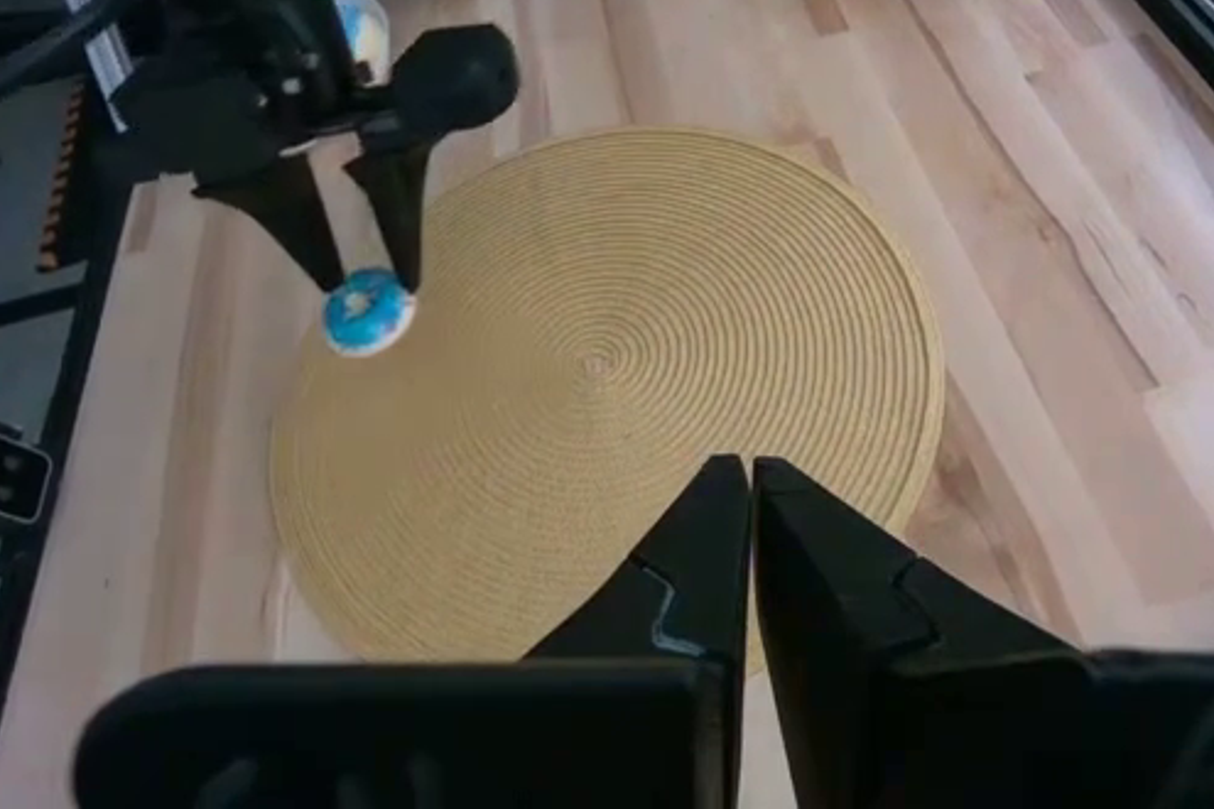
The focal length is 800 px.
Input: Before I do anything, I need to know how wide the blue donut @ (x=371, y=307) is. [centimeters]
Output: 4.3 centimetres
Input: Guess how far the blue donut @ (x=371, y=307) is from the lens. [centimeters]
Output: 37.8 centimetres
